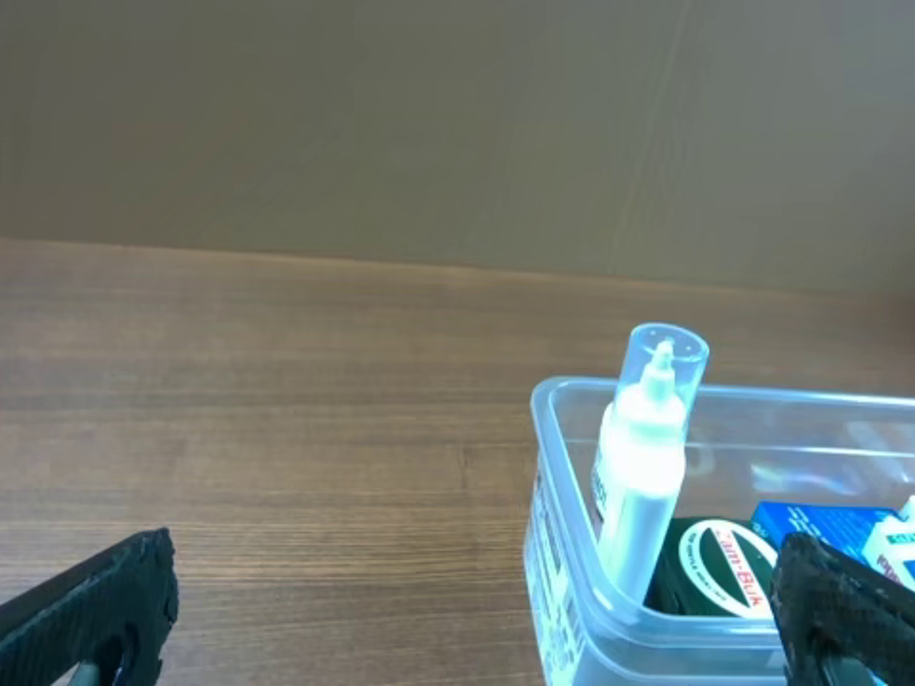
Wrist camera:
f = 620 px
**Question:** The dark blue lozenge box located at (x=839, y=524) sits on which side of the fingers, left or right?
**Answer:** right

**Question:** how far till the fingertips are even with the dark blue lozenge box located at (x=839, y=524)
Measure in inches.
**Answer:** 6.9

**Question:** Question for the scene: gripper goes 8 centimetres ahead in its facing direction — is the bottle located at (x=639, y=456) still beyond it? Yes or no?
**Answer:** Yes

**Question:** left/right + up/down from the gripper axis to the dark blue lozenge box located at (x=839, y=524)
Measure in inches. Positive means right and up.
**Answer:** 7.4, -6.0

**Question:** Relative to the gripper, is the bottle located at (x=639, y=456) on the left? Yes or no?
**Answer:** No

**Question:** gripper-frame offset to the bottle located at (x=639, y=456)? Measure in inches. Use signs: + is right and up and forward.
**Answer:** 2.4, -2.7, 4.8

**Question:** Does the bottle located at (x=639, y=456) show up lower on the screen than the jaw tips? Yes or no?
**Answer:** No

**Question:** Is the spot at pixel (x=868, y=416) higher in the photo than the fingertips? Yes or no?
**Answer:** Yes

